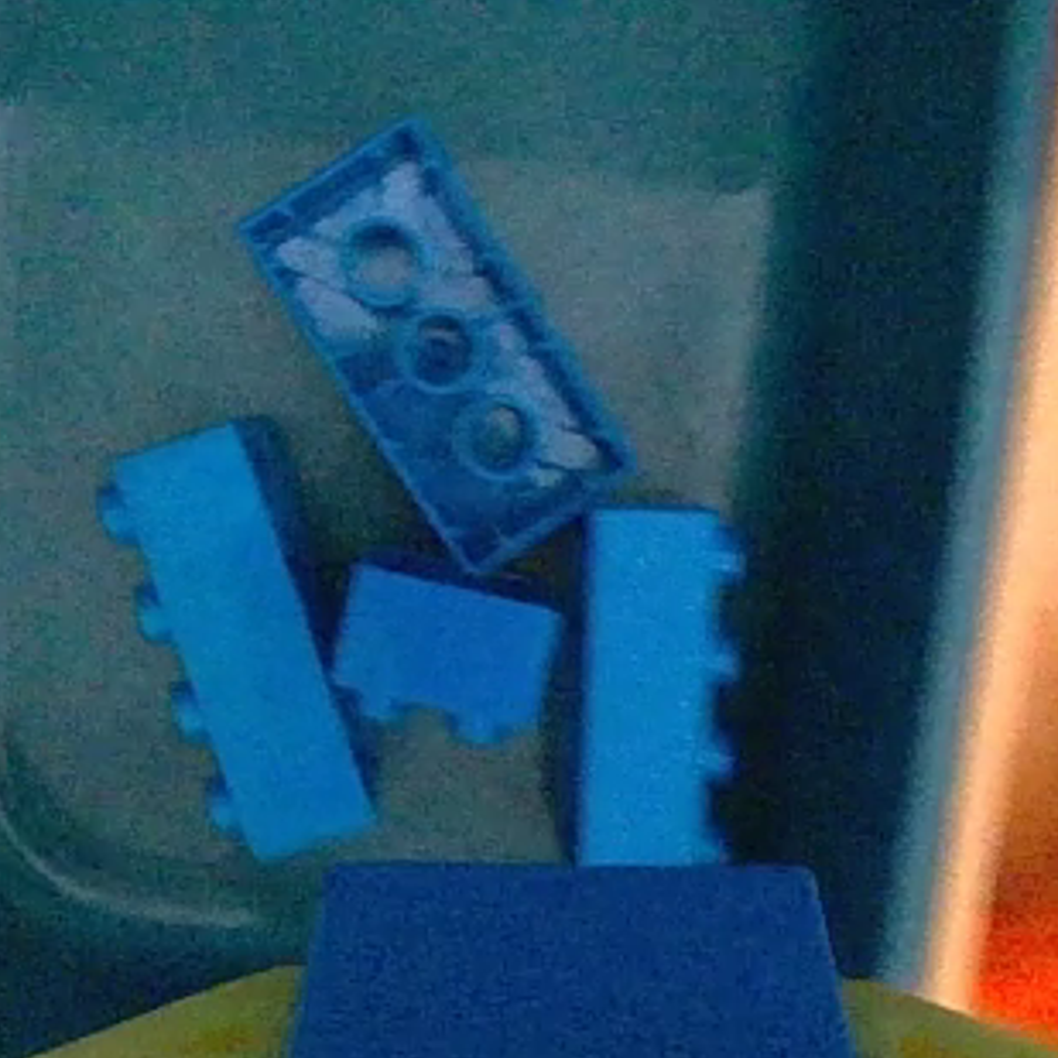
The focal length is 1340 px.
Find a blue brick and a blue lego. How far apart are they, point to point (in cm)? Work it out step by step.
Blue brick: at (453, 648), depth: about 20.0 cm
Blue lego: at (398, 282), depth: about 20.4 cm
Offset across the image: about 5.6 cm
Depth offset = 20.4 - 20.0 = 0.4 cm
Straight-line distance = sqrt(offset across the image^2 + depth offset^2) = sqrt(5.6^2 + 0.4^2) = 5.6 cm
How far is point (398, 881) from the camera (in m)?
0.09
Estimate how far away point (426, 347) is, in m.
0.21
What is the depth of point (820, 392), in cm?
21.7
